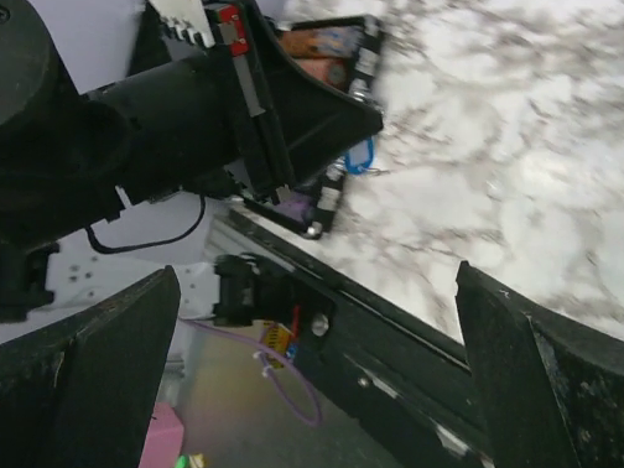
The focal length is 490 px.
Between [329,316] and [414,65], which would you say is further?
[329,316]

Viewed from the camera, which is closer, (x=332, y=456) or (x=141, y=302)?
(x=141, y=302)

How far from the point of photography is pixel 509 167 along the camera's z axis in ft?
1.515

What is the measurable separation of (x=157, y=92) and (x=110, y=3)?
2.050 feet

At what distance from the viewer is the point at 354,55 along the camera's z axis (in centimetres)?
60.9

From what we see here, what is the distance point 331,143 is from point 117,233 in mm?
657

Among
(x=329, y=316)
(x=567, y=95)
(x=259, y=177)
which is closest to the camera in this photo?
(x=259, y=177)

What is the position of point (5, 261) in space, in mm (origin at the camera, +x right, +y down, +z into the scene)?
(-259, 23, 421)

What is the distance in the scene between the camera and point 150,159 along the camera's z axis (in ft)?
0.713

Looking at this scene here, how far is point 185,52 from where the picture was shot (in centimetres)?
23.5

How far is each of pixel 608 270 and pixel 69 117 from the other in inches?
15.55

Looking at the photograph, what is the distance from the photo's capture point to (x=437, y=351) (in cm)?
50.5

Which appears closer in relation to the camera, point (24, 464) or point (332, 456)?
point (24, 464)

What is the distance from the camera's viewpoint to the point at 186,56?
0.234 meters

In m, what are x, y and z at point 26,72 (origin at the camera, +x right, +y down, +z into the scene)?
(-0.080, -0.045, 0.136)

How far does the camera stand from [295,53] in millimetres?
712

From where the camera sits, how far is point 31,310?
1.471 ft

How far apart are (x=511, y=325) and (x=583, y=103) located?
394 mm

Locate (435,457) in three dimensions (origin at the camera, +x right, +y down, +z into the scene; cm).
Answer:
(12.4, 22.4, 48.9)

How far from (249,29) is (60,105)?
0.299 feet

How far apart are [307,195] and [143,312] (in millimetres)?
543

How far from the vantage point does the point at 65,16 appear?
0.697 m

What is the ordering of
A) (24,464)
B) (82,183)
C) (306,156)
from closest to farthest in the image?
(24,464) < (82,183) < (306,156)
